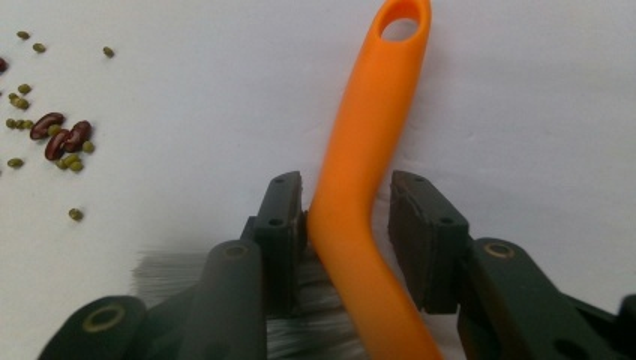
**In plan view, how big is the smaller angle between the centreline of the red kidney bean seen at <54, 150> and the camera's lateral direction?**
81 deg

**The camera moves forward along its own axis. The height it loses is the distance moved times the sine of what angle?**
65 deg

